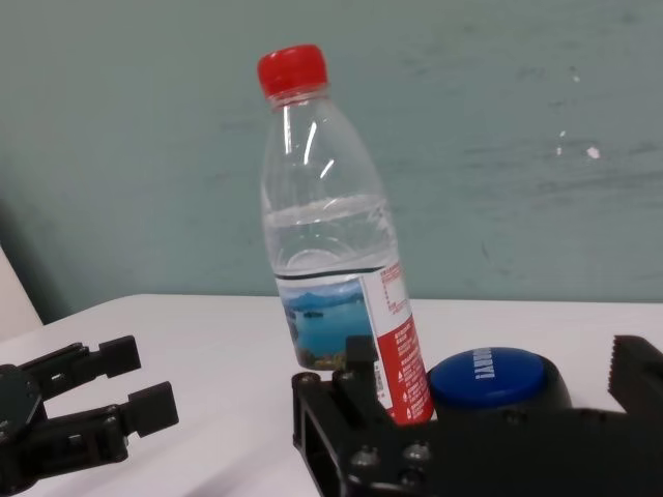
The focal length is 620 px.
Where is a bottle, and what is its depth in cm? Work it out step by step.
Pixel: (329, 235)
Edge pixels: (267, 253), (393, 226)
Size in pixels = sqrt((393 - 267)^2 + (253 - 226)^2) = 129 px
Real size ≈ 6.1 cm
Depth = focal length * real size / size in pixels = 620 * 6.1 / 129 = 29.3 cm
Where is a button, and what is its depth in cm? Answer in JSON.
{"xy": [495, 377], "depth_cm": 34.5}
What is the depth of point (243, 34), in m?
0.675
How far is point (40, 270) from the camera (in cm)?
118.2
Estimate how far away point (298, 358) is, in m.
0.308
